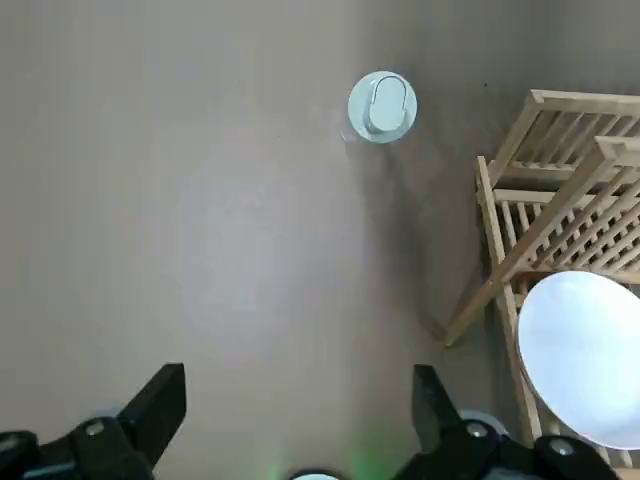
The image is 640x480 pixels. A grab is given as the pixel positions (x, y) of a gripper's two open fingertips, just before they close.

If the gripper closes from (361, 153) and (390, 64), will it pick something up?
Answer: Yes

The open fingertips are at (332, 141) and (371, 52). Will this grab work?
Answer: No

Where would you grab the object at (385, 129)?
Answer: [[354, 68], [402, 149]]

